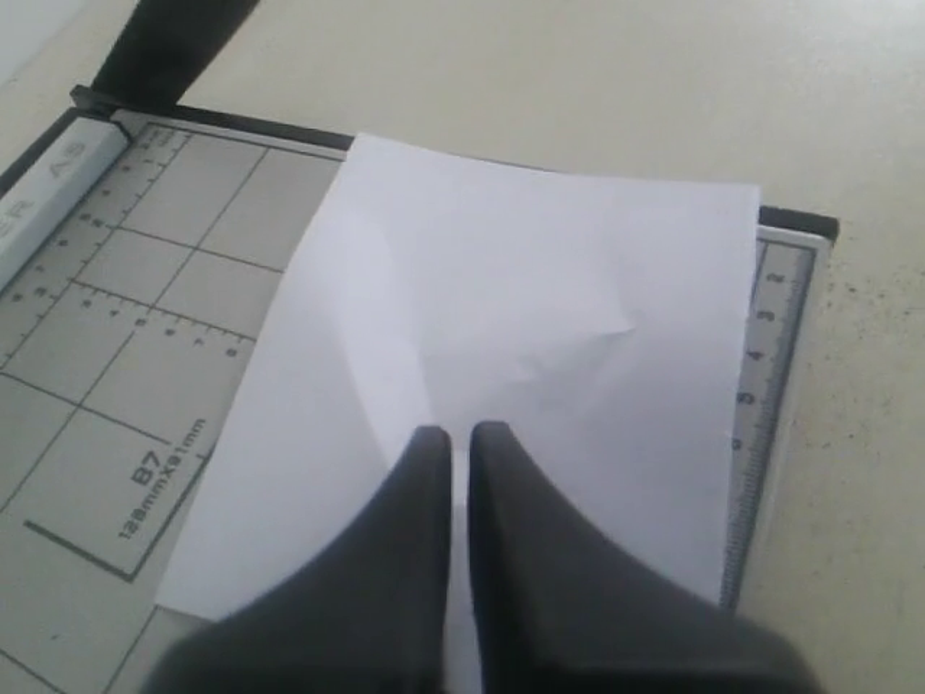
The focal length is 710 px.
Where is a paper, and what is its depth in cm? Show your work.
Location: (457, 292)
Edges: (247, 373), (731, 423)
Apparent size = √((731 − 247)² + (423 − 373)²) = 487 px
Actual size ≈ 10.9 cm
Distance = focal length × actual size ÷ apparent size = 710 × 10.9 ÷ 487 = 15.9 cm
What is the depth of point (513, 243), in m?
0.179
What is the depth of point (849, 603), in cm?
15.1
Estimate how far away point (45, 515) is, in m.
0.161
